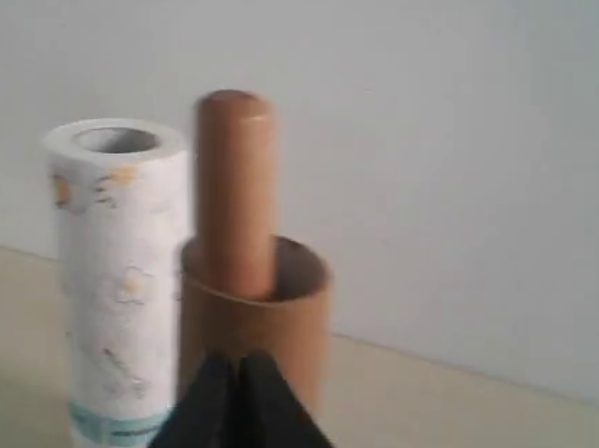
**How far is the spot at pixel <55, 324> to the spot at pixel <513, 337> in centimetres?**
41.5cm.

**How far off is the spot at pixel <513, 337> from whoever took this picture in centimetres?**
61.1cm.

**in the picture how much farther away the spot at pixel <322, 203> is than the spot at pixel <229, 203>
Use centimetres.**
42.1cm.

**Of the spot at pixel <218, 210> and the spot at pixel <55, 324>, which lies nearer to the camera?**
The spot at pixel <218, 210>.

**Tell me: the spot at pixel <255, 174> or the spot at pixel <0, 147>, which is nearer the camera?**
The spot at pixel <255, 174>.

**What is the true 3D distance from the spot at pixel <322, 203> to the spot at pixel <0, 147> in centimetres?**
34.9cm.

